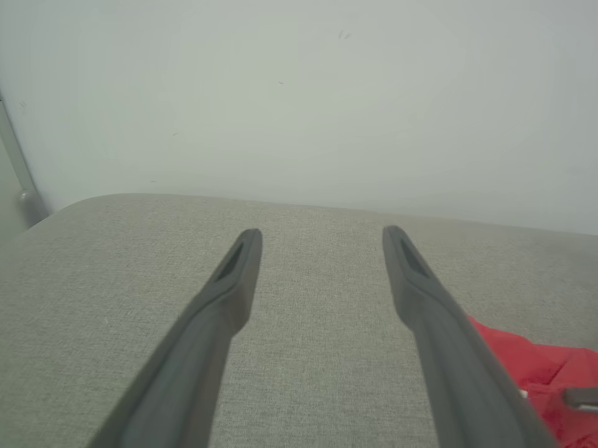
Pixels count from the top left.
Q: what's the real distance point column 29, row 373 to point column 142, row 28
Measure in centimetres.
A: 56.0 centimetres
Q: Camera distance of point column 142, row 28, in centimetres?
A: 55.6 centimetres
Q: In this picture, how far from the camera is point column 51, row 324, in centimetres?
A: 28.4 centimetres
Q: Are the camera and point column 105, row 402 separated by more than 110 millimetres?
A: yes
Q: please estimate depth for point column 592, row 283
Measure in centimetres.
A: 34.1 centimetres
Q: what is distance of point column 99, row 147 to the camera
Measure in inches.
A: 27.2 inches
